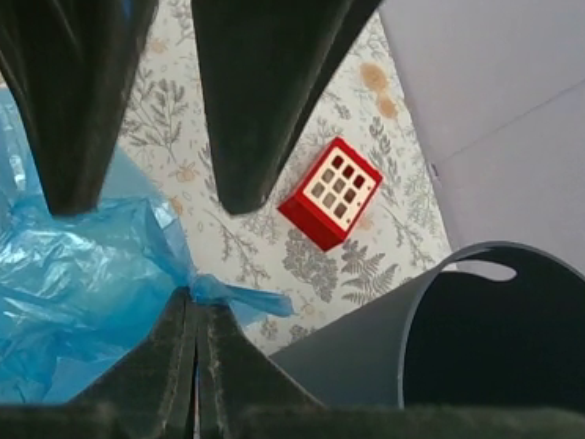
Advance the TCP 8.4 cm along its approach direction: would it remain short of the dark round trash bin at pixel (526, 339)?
Yes
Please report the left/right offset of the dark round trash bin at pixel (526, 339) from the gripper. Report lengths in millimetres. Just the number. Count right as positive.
210
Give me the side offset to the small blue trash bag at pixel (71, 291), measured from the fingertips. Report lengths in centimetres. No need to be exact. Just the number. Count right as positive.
-3
